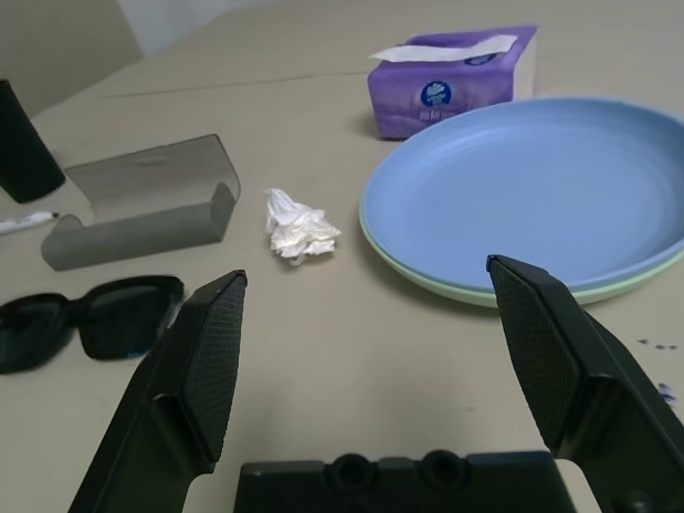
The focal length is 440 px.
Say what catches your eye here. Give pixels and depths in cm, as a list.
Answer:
- green plate [473,294]: 22.0 cm

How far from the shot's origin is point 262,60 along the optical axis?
0.64 metres

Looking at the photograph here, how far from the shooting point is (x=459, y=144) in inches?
13.56

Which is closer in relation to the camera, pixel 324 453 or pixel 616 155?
pixel 324 453

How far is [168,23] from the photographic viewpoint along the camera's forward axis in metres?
1.35

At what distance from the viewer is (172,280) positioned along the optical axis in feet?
0.95

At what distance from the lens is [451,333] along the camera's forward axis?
0.23 meters

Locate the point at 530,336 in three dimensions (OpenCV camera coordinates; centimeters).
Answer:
(4.3, 1.8, 9.9)

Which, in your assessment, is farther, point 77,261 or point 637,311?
point 77,261

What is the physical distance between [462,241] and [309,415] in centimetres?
13.9

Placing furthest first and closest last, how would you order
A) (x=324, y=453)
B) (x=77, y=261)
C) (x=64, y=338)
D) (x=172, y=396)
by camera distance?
(x=77, y=261) → (x=64, y=338) → (x=324, y=453) → (x=172, y=396)

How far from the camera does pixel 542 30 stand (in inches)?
20.80

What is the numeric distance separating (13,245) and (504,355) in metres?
0.42

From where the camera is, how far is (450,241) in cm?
27.4

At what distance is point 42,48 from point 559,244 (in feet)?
4.95

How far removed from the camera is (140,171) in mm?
408

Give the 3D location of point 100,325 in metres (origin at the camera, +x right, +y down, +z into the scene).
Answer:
(-0.157, 0.045, 0.278)

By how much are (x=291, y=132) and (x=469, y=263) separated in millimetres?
268
